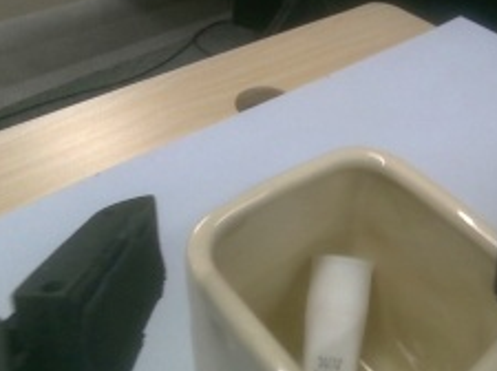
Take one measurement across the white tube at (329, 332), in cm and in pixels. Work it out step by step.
Physical size ≈ 2.0 cm
Edges: (306, 329), (360, 337)
Size in pixels = √((360 - 306)² + (337 - 329)²) = 55 px
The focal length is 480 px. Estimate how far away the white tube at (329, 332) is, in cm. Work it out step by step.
Distance from the camera = focal length × physical size / size in pixels = 480 × 2.0 / 55 = 17.5 cm
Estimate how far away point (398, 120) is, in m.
0.36
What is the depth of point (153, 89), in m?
0.39
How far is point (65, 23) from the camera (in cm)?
170.2
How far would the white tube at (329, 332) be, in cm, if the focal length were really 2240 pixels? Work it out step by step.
Distance from the camera = focal length × physical size / size in pixels = 2240 × 2.0 / 55 = 81.5 cm
